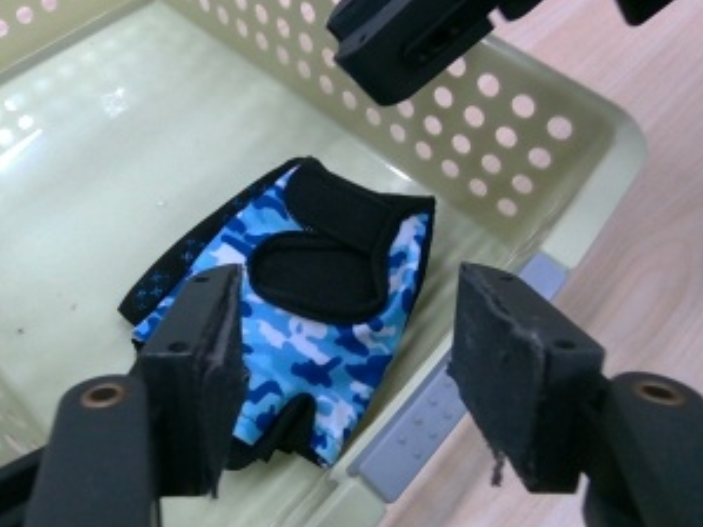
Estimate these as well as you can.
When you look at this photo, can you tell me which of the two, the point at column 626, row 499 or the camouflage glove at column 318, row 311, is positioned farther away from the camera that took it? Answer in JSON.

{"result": "camouflage glove at column 318, row 311"}

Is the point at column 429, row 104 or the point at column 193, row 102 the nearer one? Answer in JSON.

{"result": "point at column 429, row 104"}

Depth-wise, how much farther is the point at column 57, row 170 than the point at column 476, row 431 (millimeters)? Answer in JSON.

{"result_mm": 39}

